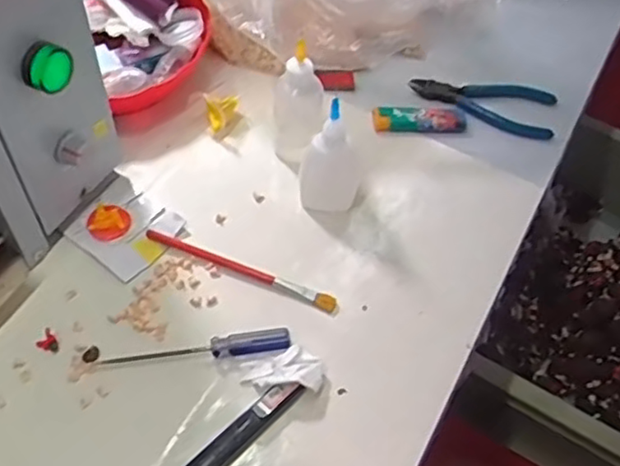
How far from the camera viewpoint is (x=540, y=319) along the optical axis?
74.1 centimetres

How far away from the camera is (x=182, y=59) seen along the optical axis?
0.561m

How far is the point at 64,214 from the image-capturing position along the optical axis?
47.0 centimetres

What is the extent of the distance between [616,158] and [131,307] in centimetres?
62.1

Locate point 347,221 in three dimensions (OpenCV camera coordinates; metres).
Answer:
(0.028, -0.008, 0.499)

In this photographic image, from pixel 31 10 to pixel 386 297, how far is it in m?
0.287

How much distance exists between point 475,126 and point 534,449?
34.8 centimetres

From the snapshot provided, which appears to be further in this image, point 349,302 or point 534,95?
point 534,95

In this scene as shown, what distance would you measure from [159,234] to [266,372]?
13.1 cm

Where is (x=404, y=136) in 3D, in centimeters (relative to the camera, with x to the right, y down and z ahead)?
(8.0, -8.1, 55.0)

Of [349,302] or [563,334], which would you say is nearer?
[349,302]

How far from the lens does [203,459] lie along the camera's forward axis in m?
0.384

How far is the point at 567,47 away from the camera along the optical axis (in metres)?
0.752

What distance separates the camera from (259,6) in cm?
48.0

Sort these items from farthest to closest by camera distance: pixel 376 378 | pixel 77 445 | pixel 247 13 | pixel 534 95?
pixel 534 95 > pixel 247 13 > pixel 376 378 > pixel 77 445

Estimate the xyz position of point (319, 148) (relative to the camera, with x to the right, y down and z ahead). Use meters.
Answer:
(0.007, -0.059, 0.459)

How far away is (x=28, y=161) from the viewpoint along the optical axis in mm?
412

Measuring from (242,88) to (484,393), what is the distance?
0.368m

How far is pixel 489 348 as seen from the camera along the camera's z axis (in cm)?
73.6

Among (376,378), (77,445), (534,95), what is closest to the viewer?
(77,445)

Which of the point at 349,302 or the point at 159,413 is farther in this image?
the point at 349,302

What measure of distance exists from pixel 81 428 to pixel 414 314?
23.0 centimetres

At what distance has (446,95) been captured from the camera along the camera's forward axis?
1.894ft
